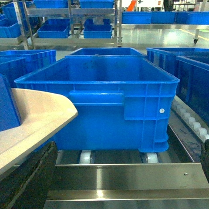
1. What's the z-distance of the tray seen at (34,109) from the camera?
0.316 meters
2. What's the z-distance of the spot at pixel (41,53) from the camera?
0.959 meters
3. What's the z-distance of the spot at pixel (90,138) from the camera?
0.371 meters
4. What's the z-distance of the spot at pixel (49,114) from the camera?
0.315 meters
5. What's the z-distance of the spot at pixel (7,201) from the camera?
0.062 meters
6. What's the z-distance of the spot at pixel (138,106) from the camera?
0.335 meters
